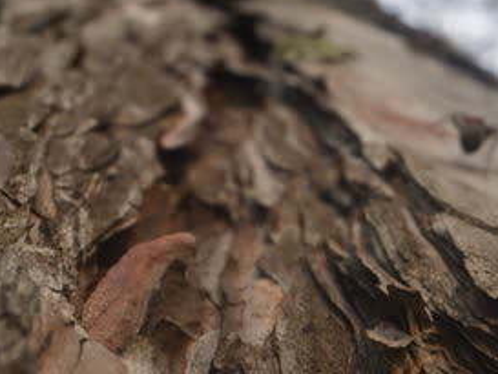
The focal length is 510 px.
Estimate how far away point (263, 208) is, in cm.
19.0
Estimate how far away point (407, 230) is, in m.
0.161
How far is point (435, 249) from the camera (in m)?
0.154
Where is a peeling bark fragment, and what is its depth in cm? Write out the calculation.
Position in the image: (130, 289)
Endpoints: (93, 338), (176, 234)
Apparent size = sqrt((176 - 93)**2 + (338 - 234)**2) = 133 px
Actual size ~ 3.8 cm
Distance = focal length * actual size / apparent size = 510 * 3.8 / 133 = 14.6 cm
